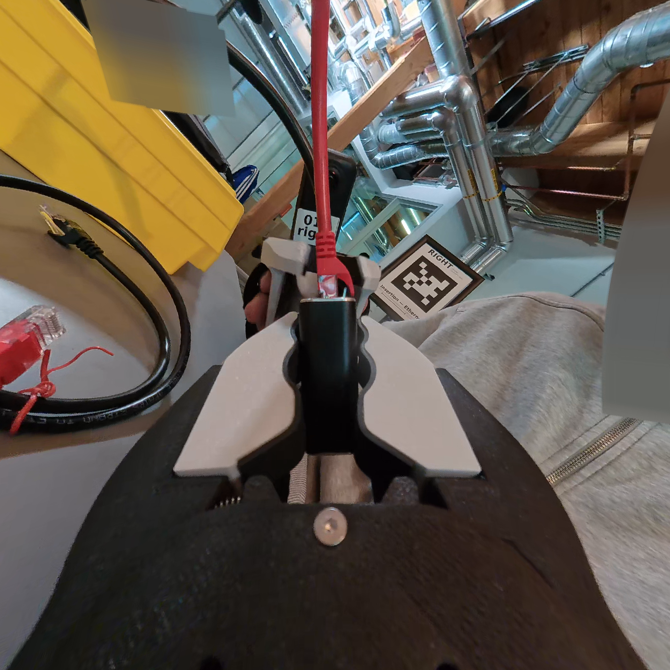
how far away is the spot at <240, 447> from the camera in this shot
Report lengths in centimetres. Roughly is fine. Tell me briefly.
7 cm from the camera.
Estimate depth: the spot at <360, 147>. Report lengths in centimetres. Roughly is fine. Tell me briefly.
Maybe 390 cm.
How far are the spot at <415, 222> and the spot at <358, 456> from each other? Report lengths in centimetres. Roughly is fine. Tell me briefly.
About 463 cm apart.
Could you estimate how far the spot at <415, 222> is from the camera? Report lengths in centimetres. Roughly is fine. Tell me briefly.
About 421 cm.
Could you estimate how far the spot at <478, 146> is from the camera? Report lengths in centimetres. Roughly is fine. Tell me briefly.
About 228 cm.
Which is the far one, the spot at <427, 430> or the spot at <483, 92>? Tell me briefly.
Looks like the spot at <483, 92>.
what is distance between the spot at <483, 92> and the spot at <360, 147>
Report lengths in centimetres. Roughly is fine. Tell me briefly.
Straight line: 157 cm.
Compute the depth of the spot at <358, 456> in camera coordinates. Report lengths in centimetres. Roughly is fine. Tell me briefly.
8 cm from the camera.
